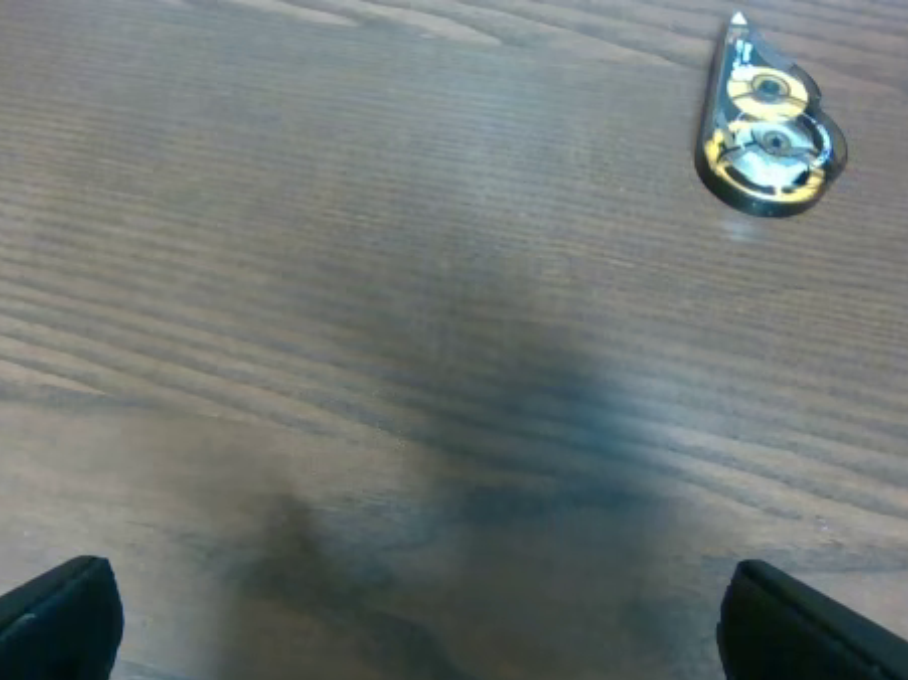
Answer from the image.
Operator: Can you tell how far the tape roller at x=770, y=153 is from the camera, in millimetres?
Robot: 224
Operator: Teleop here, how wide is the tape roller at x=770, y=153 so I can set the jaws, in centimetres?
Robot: 5.8
